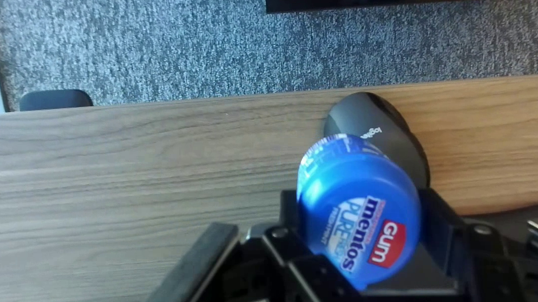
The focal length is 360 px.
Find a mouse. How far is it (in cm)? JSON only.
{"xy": [358, 114], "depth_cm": 28.2}
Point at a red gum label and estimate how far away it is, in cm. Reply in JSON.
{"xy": [388, 244], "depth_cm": 15.1}
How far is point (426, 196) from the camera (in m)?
0.156
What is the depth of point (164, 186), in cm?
32.4
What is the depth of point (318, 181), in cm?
14.9
